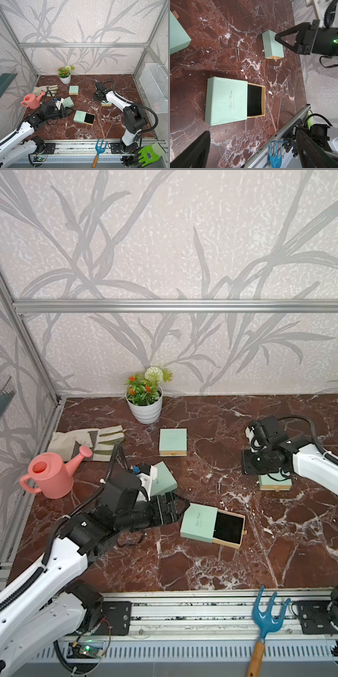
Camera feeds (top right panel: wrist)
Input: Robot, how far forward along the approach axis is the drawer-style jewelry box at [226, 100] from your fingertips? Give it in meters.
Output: 0.109 m
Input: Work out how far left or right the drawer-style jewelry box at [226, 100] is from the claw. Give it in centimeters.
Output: left 5.7 cm
